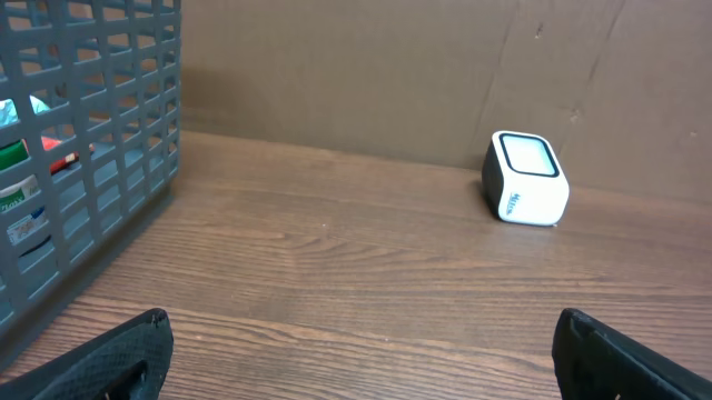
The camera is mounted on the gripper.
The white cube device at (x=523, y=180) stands 3 inches high.
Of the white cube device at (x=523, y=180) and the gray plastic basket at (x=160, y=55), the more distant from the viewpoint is the white cube device.
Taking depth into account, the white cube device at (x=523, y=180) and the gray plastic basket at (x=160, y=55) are 17 inches apart.
